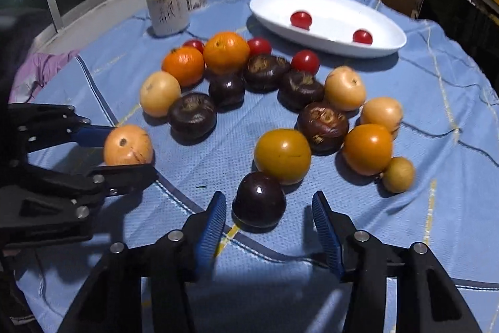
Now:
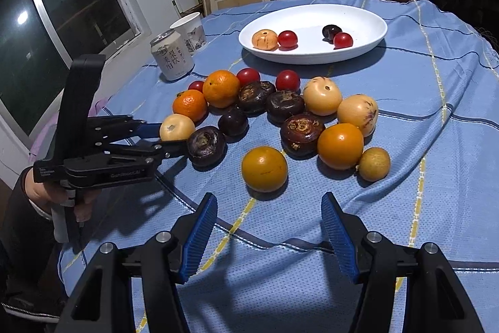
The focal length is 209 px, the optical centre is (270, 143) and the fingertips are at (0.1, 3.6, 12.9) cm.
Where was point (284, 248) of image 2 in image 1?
[304, 264]
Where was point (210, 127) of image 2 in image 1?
[203, 94]
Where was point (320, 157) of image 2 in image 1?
[346, 156]
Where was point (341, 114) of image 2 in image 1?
[369, 114]
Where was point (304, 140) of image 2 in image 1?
[329, 134]
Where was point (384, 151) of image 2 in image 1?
[410, 163]
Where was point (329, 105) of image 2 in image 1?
[354, 100]
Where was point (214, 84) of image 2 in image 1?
[223, 45]
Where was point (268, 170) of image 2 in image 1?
[290, 161]
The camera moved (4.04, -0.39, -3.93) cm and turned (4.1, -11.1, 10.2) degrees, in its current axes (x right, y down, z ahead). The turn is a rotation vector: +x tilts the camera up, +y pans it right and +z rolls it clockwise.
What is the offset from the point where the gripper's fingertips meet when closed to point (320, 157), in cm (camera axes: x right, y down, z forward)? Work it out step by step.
Match in image 1: (346, 156)
Lens distortion: small
Without the rotation = (346, 156) rotated by (-4.1, 11.1, -10.2) degrees = (399, 154)
Shift in x = 399 - 320 = 79 px
Pixels from centre = 399 - 270 = 129 px
Depth = (focal length * move right - pixels from centre * move ahead) / shift = (209 * 4.04 - 129 * (-3.93)) / 79 = (844.36 - (-506.97)) / 79 = 1351.33 / 79 = 17.1 cm
Right of the camera = (x - centre x) * depth / focal length = (320 - 270) * 17.1 / 209 = 4.1 cm
Down from the camera = (y - centre y) * depth / focal length = (157 - 143) * 17.1 / 209 = 1.1 cm
Offset = (right, down, depth) - fingertips = (4.1, 1.1, 17.1) - (0.1, 3.6, 12.9) = (4.0, -2.5, 4.2) cm
If I closed now, would that point be between the fingertips? no
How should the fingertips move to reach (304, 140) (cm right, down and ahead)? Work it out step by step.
Match in image 1: (329, 134)
Lens distortion: small
Without the rotation = (329, 134) rotated by (-4.1, 11.1, -10.2) degrees = (374, 134)
Shift in x = 374 - 304 = 70 px
Pixels from centre = 374 - 270 = 104 px
Depth = (focal length * move right - pixels from centre * move ahead) / shift = (209 * 4.04 - 104 * (-3.93)) / 70 = (844.36 - (-408.72)) / 70 = 1253.08 / 70 = 17.9 cm
Right of the camera = (x - centre x) * depth / focal length = (304 - 270) * 17.9 / 209 = 2.9 cm
Down from the camera = (y - centre y) * depth / focal length = (140 - 143) * 17.9 / 209 = -0.3 cm
Offset = (right, down, depth) - fingertips = (2.9, -0.3, 17.9) - (0.1, 3.6, 12.9) = (2.8, -3.9, 5.0) cm
If I closed now, would that point be between the fingertips? no
